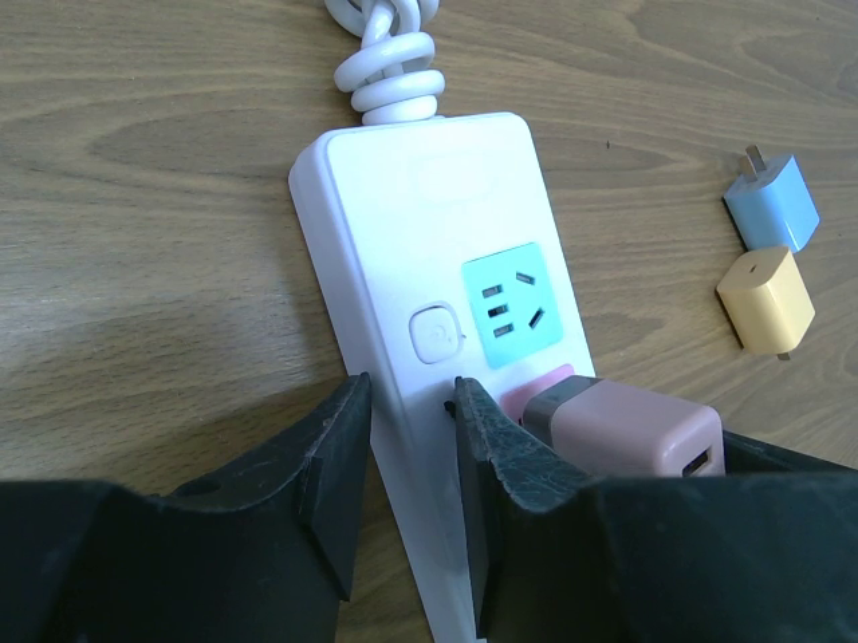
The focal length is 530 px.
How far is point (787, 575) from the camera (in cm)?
3.0
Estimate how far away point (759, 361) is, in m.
0.299
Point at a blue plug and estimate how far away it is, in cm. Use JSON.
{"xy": [770, 201], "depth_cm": 27.0}
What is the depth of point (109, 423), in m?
0.130
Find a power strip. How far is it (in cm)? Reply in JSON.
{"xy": [426, 221], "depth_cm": 14.9}
